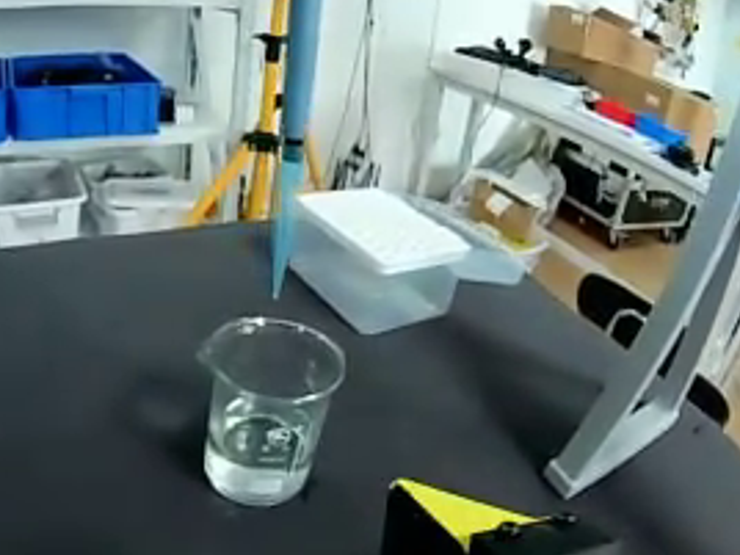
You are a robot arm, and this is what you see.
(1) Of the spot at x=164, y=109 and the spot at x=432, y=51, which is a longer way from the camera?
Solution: The spot at x=432, y=51
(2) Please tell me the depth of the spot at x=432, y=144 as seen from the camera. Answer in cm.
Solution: ~269 centimetres
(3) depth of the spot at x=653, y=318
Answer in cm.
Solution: ~32 centimetres
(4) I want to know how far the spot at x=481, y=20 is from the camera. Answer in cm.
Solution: ~284 centimetres
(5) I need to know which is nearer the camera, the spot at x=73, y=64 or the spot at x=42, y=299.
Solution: The spot at x=42, y=299
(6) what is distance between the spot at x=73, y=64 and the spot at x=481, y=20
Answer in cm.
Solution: ~207 centimetres
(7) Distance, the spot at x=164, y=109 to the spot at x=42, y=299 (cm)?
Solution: ~139 centimetres
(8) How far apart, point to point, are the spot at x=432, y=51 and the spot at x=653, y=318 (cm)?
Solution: ~267 centimetres
